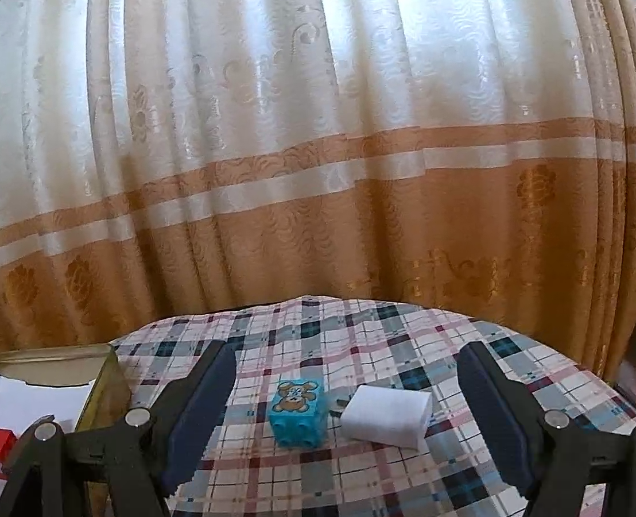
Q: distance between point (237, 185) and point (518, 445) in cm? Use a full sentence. In the real scene, point (237, 185) and point (518, 445) are separated by 42.1 cm, point to point.
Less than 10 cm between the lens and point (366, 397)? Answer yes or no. No
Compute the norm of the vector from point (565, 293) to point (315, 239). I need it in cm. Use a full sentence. Point (565, 293) and point (315, 239) sit about 46.3 cm from each other.
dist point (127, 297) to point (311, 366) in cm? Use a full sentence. Point (311, 366) lies at a distance from point (127, 297) of about 35.7 cm.
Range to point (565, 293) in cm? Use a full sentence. Seen from the camera, point (565, 293) lies at a depth of 52.3 cm.
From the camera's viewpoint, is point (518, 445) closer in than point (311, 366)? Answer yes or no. Yes
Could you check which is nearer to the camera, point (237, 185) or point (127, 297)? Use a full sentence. Weighing point (237, 185) against point (127, 297) for camera distance, the nearer is point (237, 185).
